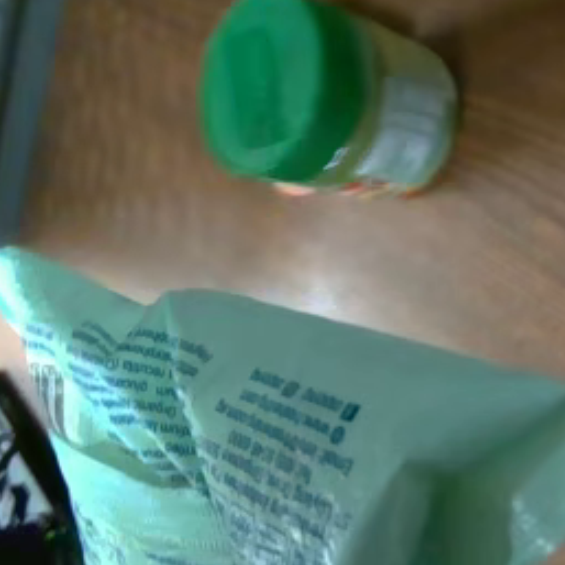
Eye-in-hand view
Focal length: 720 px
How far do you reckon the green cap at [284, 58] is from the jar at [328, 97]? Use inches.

0.9 inches

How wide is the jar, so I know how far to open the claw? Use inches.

2.4 inches

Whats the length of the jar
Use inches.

4.0 inches

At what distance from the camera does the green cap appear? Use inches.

9.7 inches

